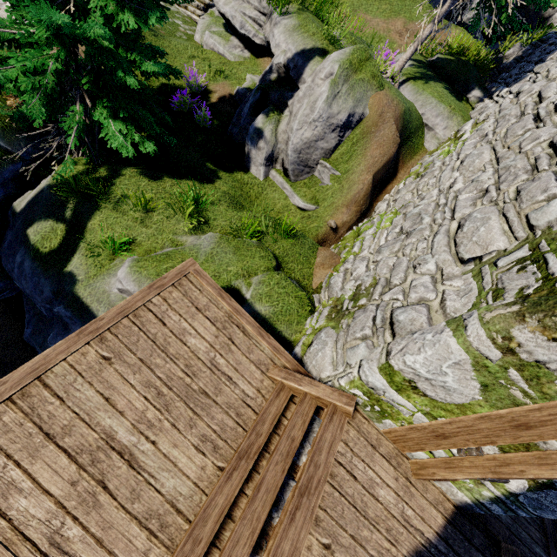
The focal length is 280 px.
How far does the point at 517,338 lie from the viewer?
2.16 meters

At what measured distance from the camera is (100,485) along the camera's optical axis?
2338mm

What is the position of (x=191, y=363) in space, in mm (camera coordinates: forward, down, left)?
(3240, 987, 1008)

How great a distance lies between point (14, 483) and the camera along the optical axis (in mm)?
2098

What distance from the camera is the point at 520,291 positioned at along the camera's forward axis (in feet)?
8.63

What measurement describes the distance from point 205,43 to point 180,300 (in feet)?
33.3

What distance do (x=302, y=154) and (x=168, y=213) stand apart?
3414 mm

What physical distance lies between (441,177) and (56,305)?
832cm

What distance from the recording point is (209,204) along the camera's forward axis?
6.28 metres

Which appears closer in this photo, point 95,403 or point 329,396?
point 95,403

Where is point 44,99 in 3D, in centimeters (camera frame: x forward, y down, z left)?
(490, -315, 411)

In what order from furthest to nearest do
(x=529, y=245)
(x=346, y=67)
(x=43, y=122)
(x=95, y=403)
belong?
(x=43, y=122), (x=346, y=67), (x=529, y=245), (x=95, y=403)

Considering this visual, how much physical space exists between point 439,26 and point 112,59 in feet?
54.1

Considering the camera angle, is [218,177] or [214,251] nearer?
[214,251]

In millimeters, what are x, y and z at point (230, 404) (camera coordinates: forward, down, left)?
(3230, 1459, 560)

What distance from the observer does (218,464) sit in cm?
286

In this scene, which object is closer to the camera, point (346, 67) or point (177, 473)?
point (177, 473)

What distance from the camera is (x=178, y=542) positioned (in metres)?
2.41

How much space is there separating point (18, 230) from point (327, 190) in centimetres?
704

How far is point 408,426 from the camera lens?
10.6 ft

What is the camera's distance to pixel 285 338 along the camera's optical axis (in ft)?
16.9

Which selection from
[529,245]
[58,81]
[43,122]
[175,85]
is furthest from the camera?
[175,85]

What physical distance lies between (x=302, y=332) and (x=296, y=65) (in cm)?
658
